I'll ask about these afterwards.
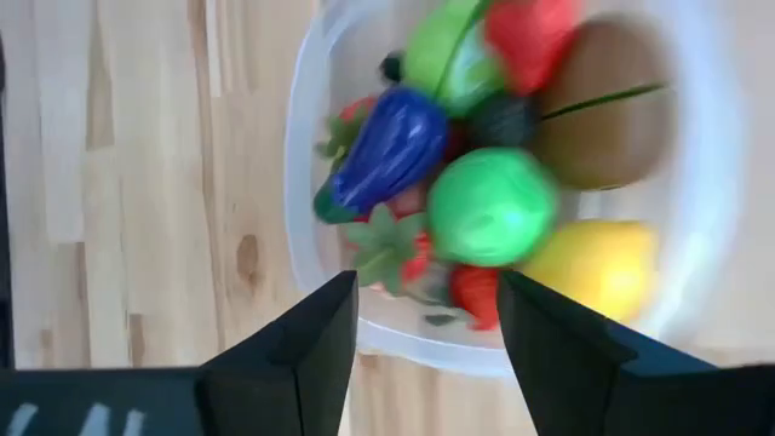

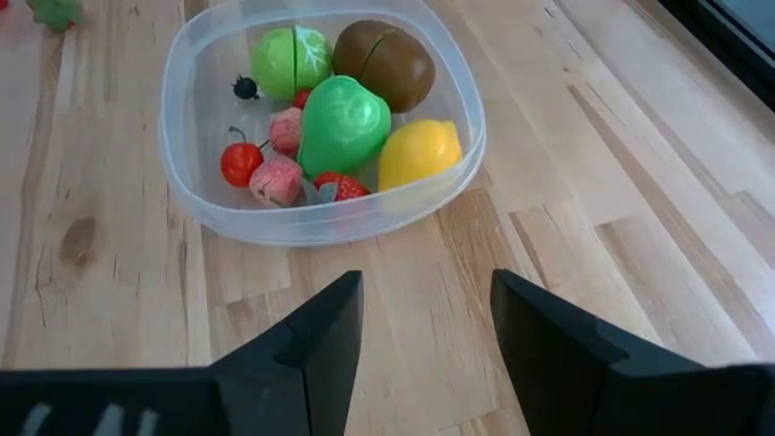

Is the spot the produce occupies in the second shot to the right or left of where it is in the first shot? left
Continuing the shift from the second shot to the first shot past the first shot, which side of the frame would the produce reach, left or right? right
